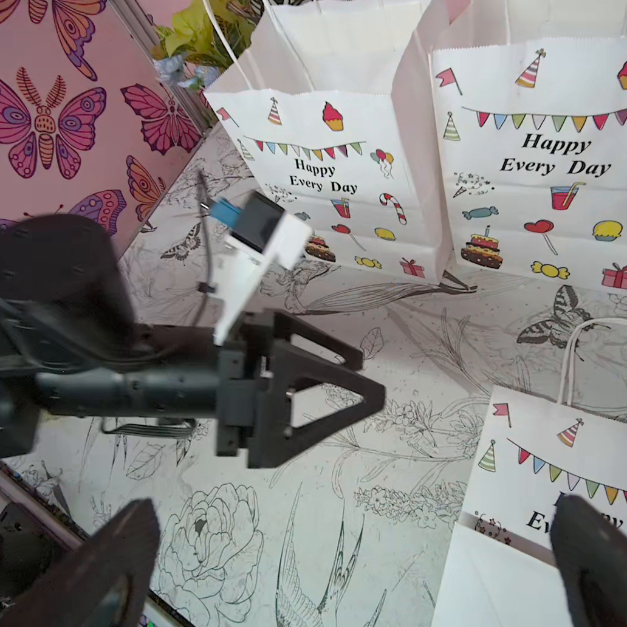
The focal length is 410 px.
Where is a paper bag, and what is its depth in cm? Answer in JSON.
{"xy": [320, 102], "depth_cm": 35.2}
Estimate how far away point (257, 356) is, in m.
0.255
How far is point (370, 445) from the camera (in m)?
0.453
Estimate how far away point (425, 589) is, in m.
0.375
